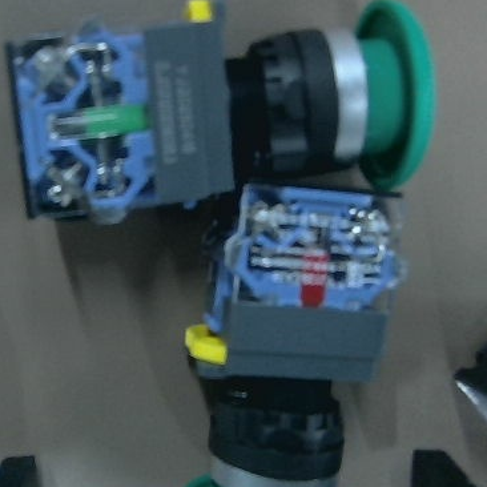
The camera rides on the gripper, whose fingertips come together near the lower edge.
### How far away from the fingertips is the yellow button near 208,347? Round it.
Around 5 centimeters, I'd say.

